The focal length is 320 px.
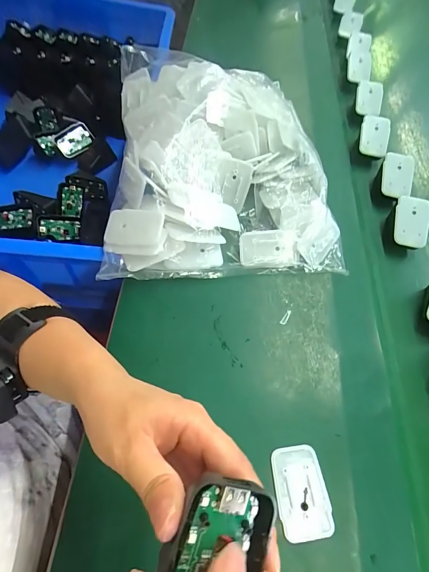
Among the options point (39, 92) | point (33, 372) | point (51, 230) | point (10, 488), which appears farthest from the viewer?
point (39, 92)

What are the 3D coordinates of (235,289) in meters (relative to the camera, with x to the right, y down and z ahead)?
(0.024, 0.004, 0.374)

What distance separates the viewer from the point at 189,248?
1.194ft

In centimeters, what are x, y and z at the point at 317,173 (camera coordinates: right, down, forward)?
(12.4, -13.5, 38.4)

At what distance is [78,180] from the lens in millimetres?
534

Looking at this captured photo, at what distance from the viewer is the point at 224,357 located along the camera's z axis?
341 mm

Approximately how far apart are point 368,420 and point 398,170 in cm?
33.4

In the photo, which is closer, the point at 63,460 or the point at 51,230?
the point at 63,460

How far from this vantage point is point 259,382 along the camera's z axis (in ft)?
1.083

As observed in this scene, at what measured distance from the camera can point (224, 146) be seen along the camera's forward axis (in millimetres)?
413

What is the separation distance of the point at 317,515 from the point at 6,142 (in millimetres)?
702

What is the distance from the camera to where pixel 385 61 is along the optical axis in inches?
24.63

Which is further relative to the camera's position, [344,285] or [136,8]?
[136,8]

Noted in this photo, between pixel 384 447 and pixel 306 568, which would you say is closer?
pixel 306 568

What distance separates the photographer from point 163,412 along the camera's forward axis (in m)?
0.185

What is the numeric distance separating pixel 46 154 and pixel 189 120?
1.079 feet

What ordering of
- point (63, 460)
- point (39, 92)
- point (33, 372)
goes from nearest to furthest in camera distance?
point (33, 372) → point (63, 460) → point (39, 92)

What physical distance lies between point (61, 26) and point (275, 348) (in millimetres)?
721

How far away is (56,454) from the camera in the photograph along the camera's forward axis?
365 millimetres

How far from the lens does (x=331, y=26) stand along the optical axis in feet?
2.222

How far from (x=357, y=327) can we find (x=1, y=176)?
1.964 feet

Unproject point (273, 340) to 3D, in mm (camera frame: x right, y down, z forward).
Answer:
(64, 60, 353)

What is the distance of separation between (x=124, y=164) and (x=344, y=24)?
1.680ft
